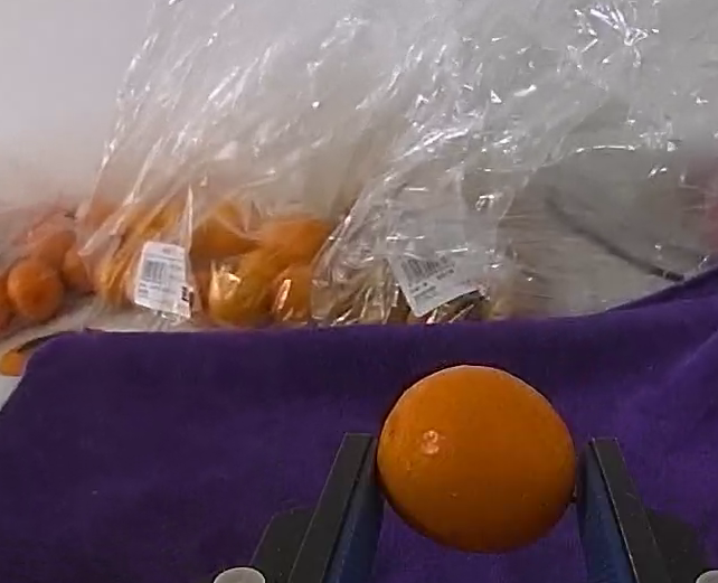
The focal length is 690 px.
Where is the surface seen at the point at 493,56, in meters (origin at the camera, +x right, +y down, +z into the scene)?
(0.052, -0.094, 0.261)

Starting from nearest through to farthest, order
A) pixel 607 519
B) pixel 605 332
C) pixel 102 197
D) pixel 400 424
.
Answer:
pixel 607 519, pixel 400 424, pixel 605 332, pixel 102 197

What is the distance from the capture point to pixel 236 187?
1.195ft

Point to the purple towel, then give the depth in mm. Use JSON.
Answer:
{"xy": [200, 449], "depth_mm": 285}

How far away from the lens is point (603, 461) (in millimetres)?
103

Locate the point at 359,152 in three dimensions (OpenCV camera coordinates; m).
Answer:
(-0.001, -0.070, 0.347)

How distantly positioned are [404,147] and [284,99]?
0.079 m

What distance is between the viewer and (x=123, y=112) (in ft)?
1.204

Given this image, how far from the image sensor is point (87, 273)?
0.424 m

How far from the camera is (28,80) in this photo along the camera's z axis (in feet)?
1.484

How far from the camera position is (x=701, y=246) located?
262mm

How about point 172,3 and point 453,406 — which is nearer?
point 453,406

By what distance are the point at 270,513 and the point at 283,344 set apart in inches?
2.84

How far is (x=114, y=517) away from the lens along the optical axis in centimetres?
26.1

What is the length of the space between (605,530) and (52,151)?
19.44 inches

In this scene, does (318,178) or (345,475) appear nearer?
(345,475)

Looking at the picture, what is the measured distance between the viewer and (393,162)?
315 mm

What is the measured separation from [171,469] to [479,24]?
0.731ft
